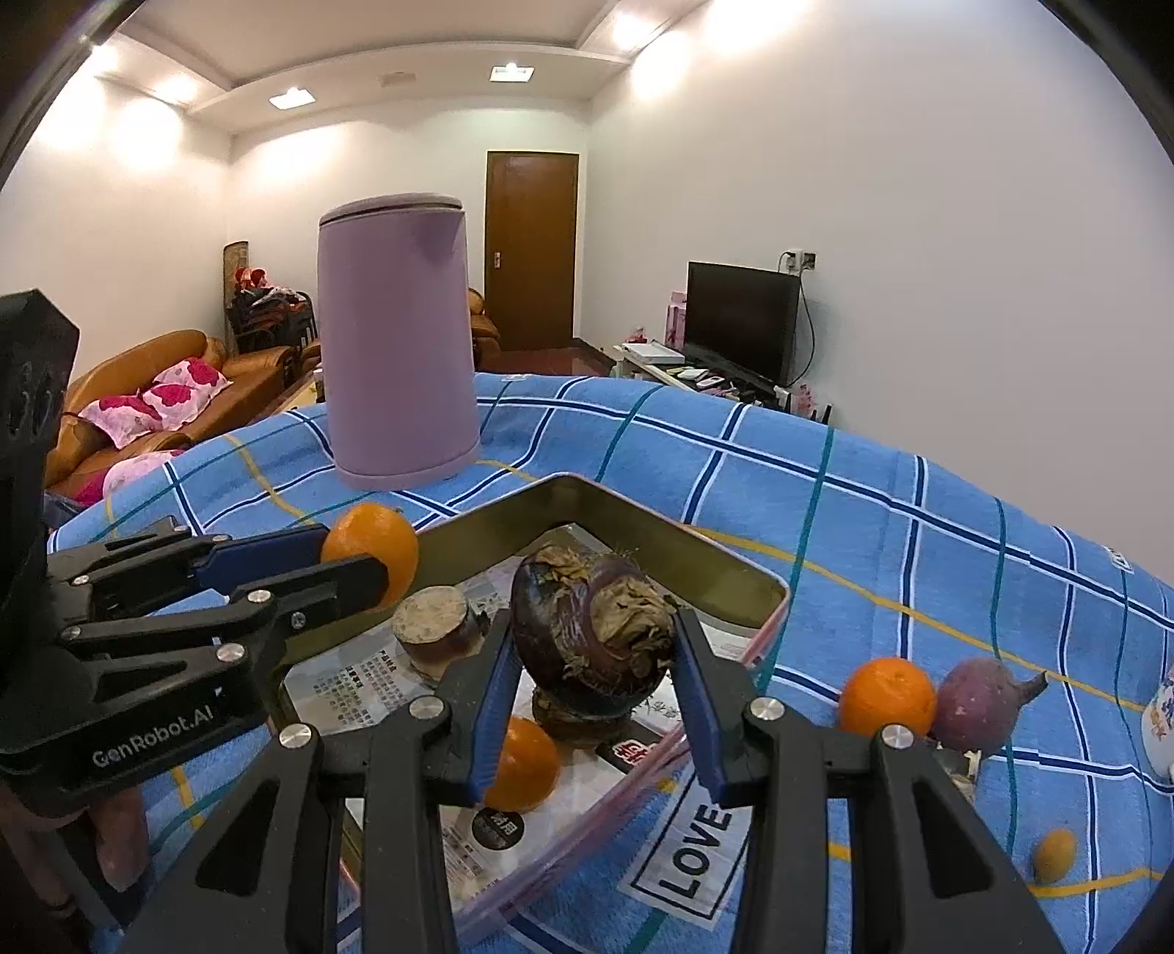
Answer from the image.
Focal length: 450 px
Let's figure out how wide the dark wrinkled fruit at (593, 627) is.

3.7 centimeters

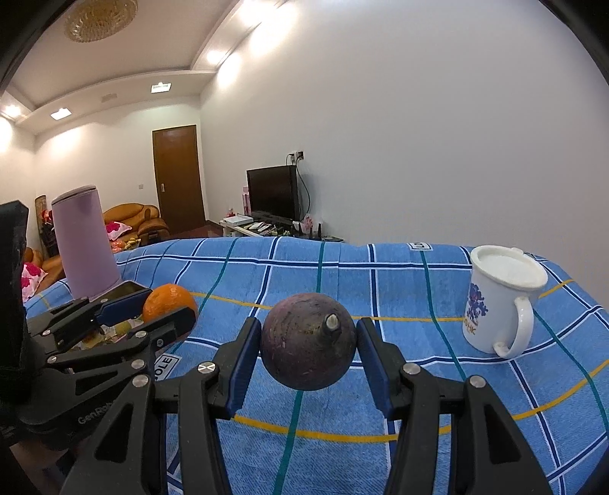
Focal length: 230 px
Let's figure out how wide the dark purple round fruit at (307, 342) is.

4.5 centimeters

